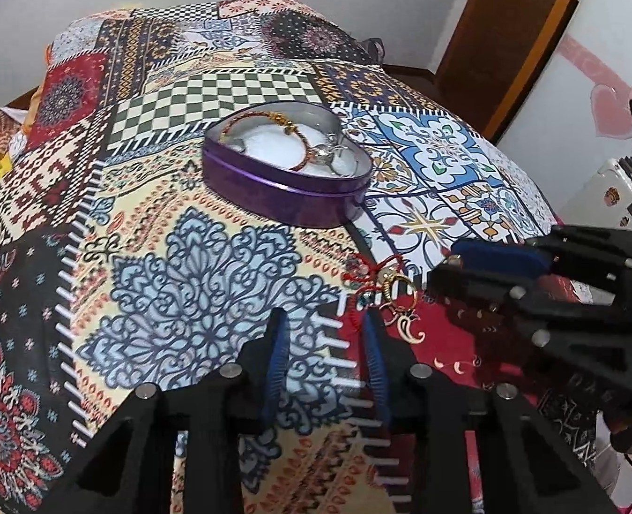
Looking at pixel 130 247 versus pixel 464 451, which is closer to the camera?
pixel 464 451

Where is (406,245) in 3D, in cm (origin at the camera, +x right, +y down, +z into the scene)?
(5.3, -0.7, 16.4)

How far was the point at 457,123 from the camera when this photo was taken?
30.0 cm

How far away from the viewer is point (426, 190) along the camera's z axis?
0.207 m

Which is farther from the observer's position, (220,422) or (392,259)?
(392,259)

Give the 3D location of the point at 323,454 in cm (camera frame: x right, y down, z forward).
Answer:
(0.2, 8.2, 9.9)

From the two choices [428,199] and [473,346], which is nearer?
[473,346]

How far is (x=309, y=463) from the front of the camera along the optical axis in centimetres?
9.7

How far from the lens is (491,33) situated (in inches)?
45.60

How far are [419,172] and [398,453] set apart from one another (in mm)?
206

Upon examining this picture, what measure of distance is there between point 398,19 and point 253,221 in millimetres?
1989

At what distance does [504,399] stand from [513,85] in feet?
4.215

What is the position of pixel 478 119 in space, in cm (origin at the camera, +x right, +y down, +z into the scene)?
(106.2, -89.4, 151.0)

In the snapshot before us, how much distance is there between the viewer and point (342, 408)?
112mm

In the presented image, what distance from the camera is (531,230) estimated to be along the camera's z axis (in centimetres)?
21.0

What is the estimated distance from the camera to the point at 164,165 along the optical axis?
0.174m

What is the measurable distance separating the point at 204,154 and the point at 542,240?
0.653 feet

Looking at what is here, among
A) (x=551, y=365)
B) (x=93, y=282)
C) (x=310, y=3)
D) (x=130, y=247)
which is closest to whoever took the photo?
(x=551, y=365)

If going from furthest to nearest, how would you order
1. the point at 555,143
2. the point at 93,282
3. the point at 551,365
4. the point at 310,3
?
the point at 310,3
the point at 555,143
the point at 93,282
the point at 551,365

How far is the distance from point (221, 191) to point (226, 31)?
24.29 inches

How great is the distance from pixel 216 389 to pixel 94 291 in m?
0.103

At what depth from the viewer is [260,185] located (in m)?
0.144

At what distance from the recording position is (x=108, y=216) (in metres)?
0.149
